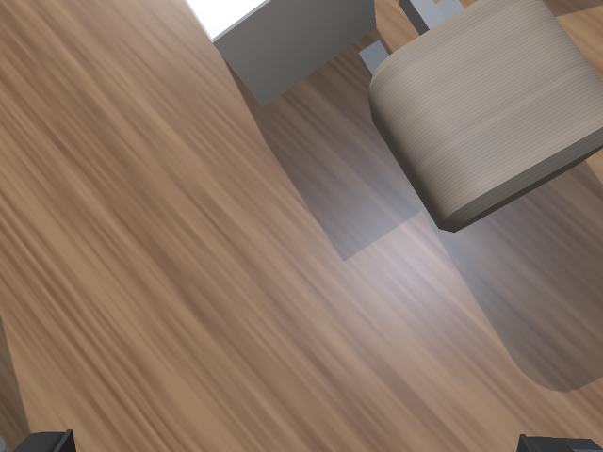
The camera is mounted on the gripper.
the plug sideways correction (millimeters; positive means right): 37
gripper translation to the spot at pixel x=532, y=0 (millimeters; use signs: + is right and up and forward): (47, 80, 34)
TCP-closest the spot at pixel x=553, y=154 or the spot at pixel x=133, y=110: spot at pixel x=553, y=154
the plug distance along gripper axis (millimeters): 25
